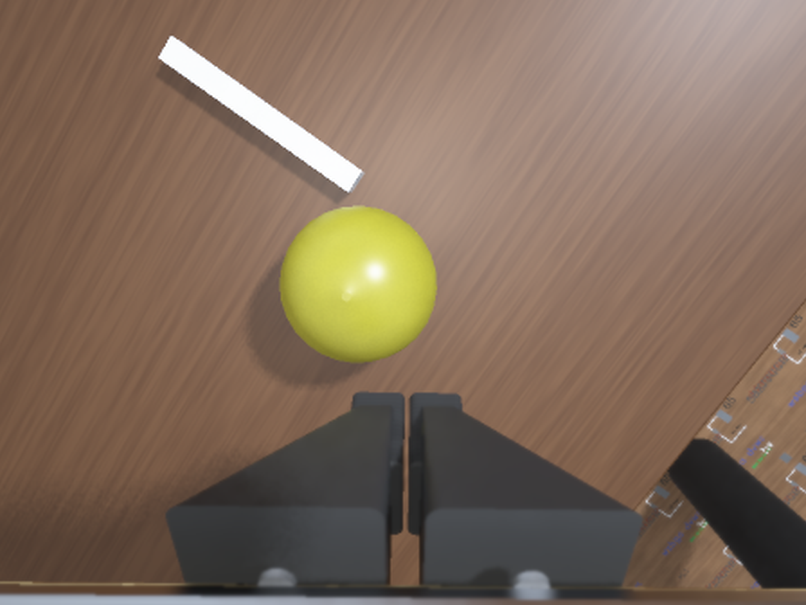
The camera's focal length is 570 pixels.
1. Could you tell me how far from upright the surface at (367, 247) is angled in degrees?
54°
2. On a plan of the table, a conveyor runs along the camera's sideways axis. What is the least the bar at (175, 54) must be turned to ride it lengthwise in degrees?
35°
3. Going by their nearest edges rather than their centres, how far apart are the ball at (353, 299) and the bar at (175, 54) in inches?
0.4in
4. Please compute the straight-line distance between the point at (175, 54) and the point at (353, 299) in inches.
4.9in
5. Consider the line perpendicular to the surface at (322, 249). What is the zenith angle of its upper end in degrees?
37°
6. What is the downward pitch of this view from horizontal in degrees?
80°
